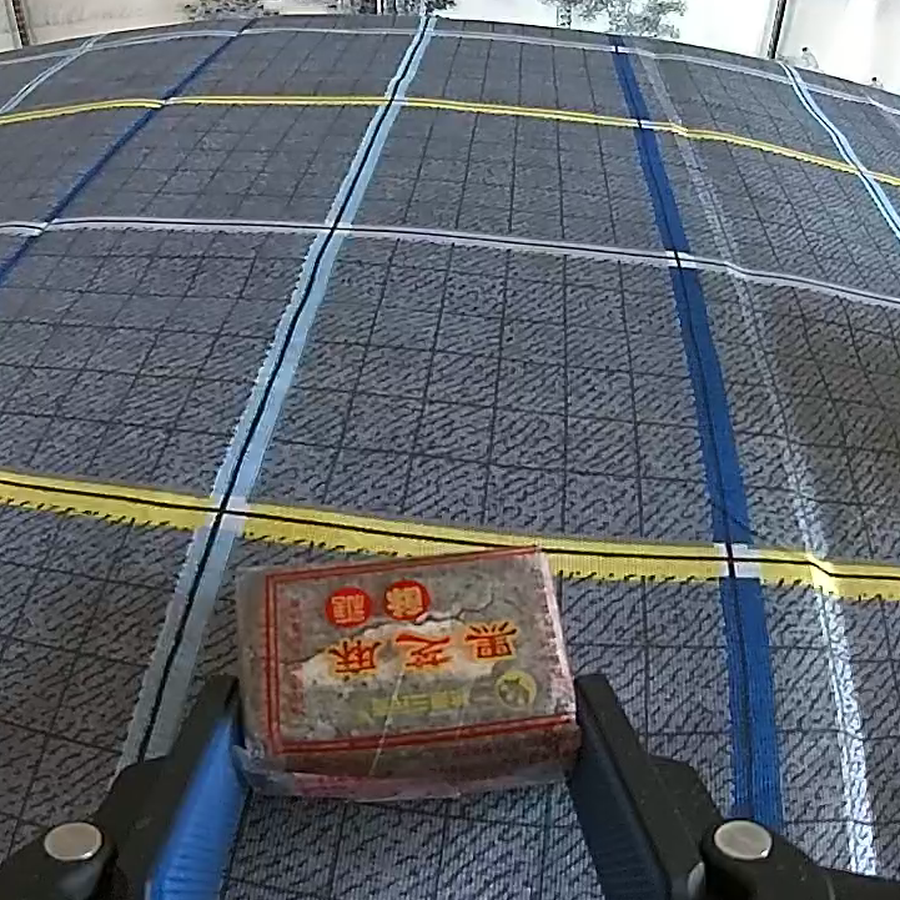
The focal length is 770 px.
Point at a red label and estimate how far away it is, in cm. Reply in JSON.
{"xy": [401, 669], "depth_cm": 10.8}
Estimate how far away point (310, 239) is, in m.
0.218
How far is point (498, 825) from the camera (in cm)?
11.3
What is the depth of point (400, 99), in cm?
29.3
